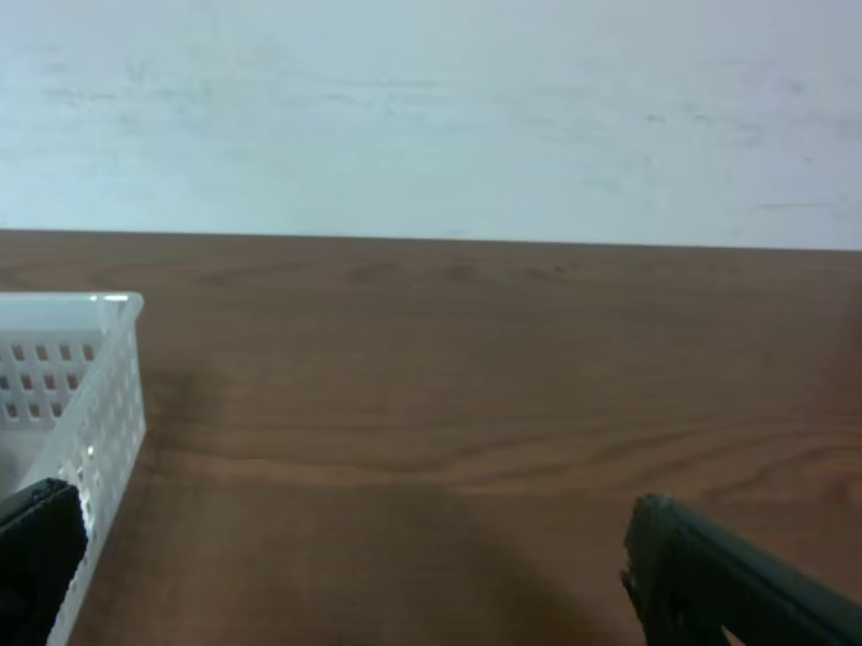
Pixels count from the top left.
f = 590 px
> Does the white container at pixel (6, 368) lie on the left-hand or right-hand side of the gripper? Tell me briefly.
The white container at pixel (6, 368)? left.
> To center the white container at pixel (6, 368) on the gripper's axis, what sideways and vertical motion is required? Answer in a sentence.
Move 0.199m to the left and 0.092m down.
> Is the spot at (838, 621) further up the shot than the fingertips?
No.
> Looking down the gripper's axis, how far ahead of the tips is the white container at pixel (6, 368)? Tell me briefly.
Estimated 0.218m.
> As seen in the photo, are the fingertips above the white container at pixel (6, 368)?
No.
